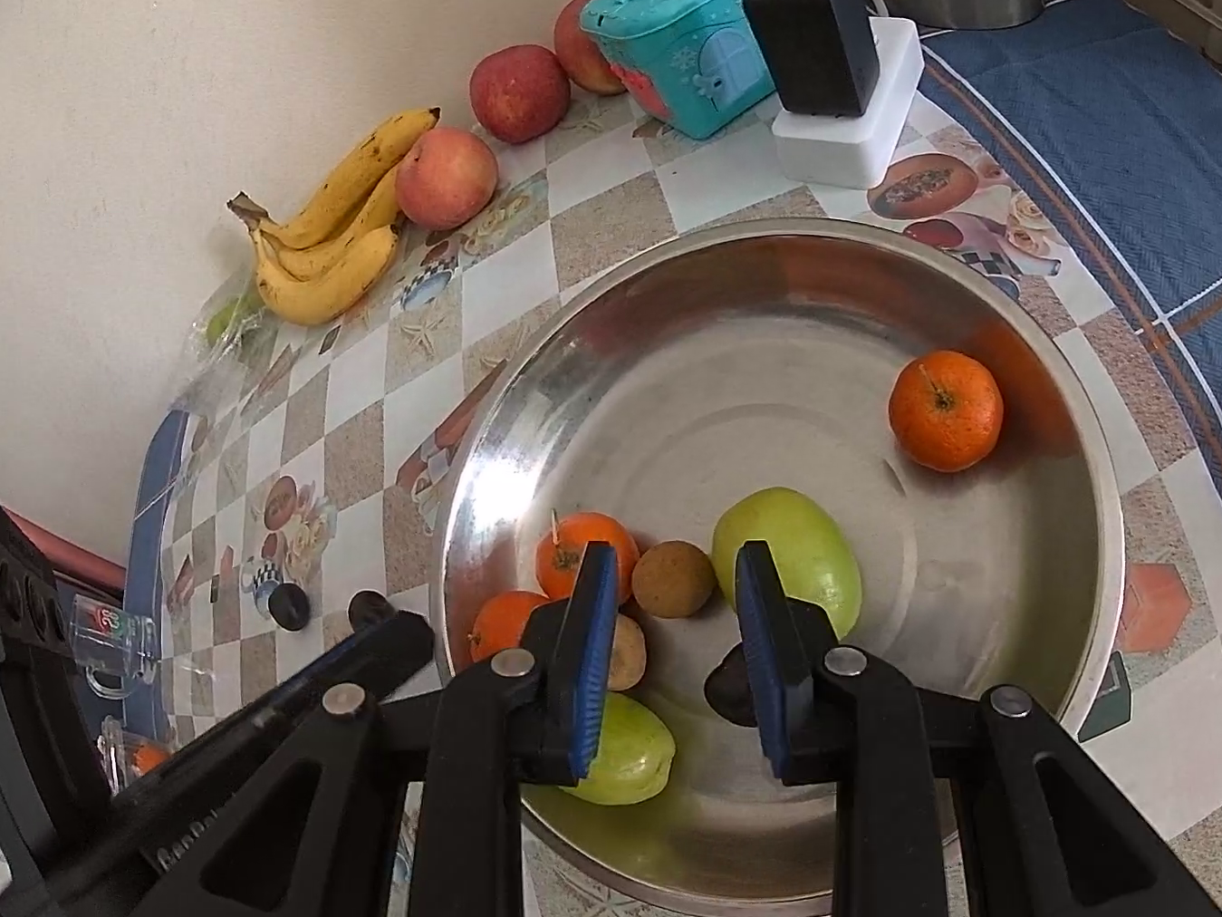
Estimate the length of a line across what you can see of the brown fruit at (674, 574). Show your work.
Real size ≈ 2.6 cm
Edges: (674, 541), (674, 619)
Size in the image = 619 - 541 = 78 px
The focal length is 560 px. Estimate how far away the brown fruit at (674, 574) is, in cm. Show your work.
Distance from the camera = focal length * real size / size in the image = 560 * 2.6 / 78 = 18.7 cm
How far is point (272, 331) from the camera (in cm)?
45.8
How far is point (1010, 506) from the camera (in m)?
0.15
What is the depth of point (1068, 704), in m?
0.10
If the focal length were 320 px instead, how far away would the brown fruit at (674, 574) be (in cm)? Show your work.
Distance from the camera = focal length * real size / size in the image = 320 * 2.6 / 78 = 10.7 cm
